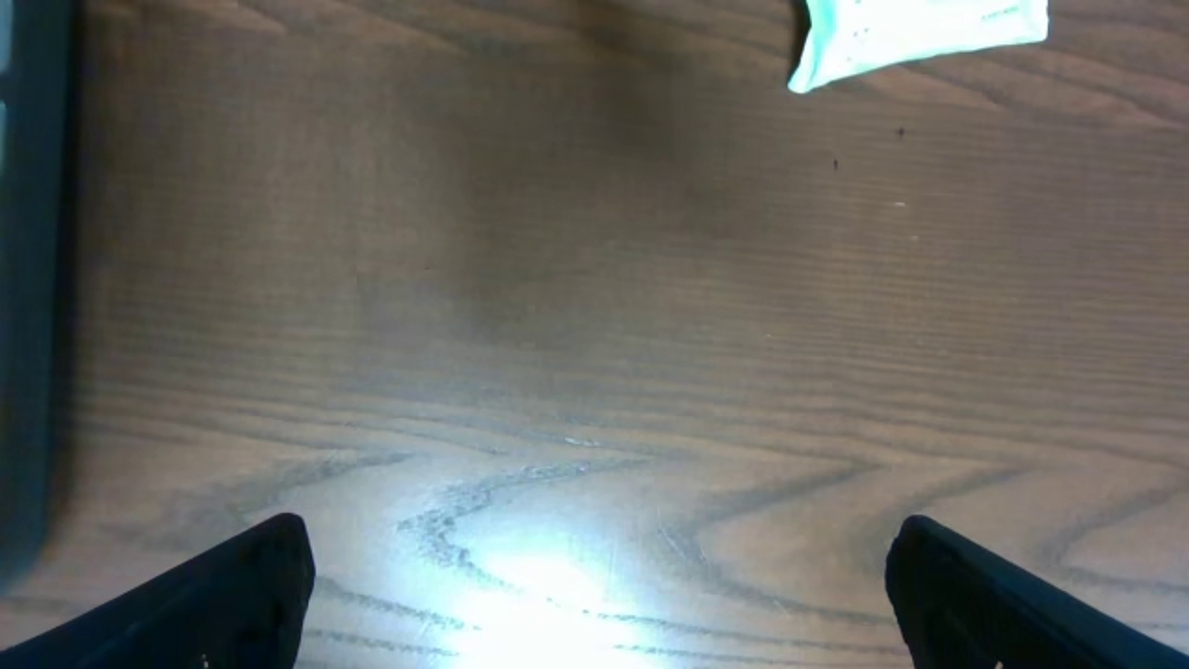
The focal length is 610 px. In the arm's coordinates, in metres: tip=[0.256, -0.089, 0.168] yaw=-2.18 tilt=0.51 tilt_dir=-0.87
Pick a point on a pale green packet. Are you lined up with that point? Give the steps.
Pale green packet: at (868, 34)
Going straight down, the gripper lands at: (539, 423)
Offset right in the picture: about 0.156 m
Offset up in the picture: about 0.188 m
Picture right, in the arm's axes = (cos(yaw), sin(yaw)) = (cos(-2.18), sin(-2.18)) = (-0.572, -0.820)
Picture up, in the arm's axes = (-sin(yaw), cos(yaw)) = (0.820, -0.572)
Move = offset right * picture right + offset up * picture up = 0.156 * (-0.572, -0.820) + 0.188 * (0.820, -0.572) = (0.065, -0.235) m
New position = tip + move = (0.256, -0.089) + (0.065, -0.235) = (0.321, -0.324) m
Length of the move = sqrt(0.065^2 + (-0.235)^2) = 0.244 m
Lined up (within 0.02 m)? 0.244 >= 0.02, so no
